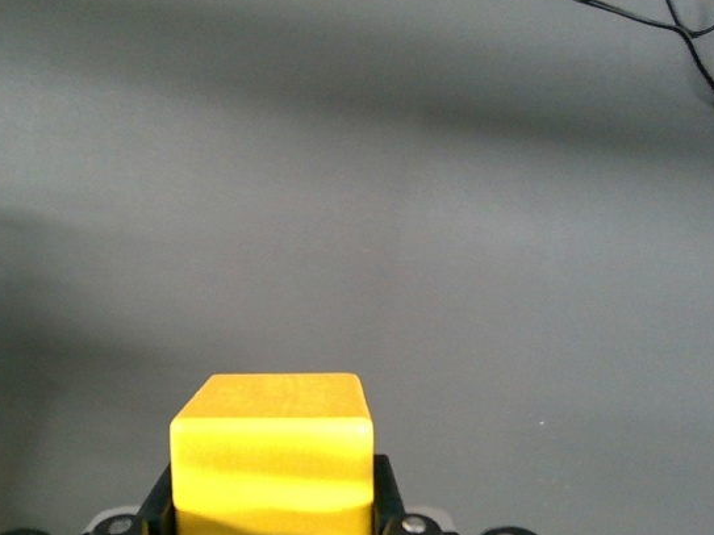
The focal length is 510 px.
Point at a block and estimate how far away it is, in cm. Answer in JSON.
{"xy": [271, 450], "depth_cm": 11.9}
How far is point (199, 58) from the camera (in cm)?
55.7
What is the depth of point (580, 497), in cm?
60.1
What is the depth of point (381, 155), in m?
0.560
